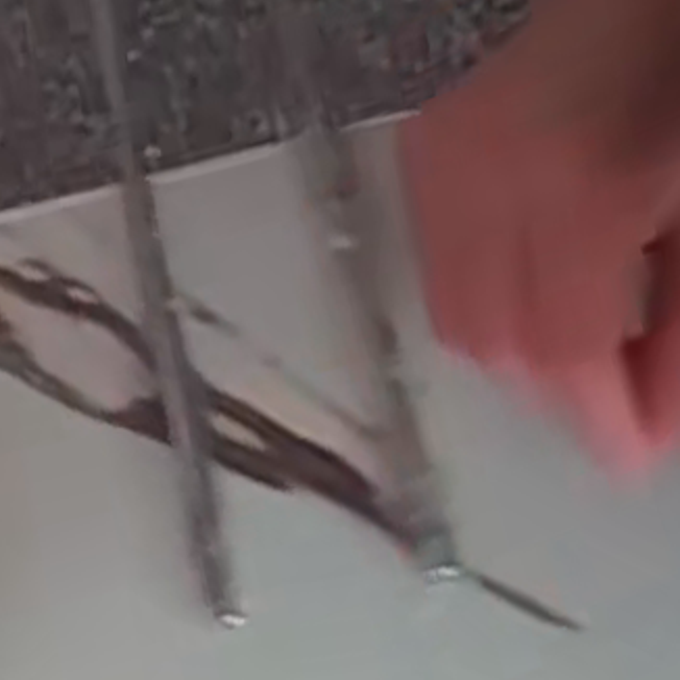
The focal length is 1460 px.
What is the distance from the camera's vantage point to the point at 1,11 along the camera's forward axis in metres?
1.24

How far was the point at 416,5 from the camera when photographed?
3.891 feet

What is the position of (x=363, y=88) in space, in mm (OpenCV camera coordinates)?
(19, -205, 1177)

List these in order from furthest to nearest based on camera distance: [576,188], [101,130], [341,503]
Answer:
1. [101,130]
2. [341,503]
3. [576,188]

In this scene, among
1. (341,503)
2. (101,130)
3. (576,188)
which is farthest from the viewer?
(101,130)

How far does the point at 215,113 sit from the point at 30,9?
0.18 m

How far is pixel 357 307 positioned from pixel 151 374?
53 mm

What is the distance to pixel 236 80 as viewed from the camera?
1169 mm

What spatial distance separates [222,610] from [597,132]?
0.449 feet

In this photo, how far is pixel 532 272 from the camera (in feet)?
1.02

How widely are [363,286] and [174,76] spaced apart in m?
0.85

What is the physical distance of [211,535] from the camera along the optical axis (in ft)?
1.12

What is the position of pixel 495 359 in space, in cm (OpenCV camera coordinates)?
(3.4, 0.4, 32.0)

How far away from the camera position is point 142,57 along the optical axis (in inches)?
46.20

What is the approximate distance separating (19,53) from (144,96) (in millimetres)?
157

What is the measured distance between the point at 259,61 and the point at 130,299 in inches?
32.99

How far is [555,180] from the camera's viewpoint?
31.1cm

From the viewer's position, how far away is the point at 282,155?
1.210 feet

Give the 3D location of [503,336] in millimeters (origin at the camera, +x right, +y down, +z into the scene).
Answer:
(36, -1, 318)

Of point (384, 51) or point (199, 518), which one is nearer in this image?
point (199, 518)

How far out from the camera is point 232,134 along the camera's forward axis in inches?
45.80

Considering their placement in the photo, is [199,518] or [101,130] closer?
[199,518]
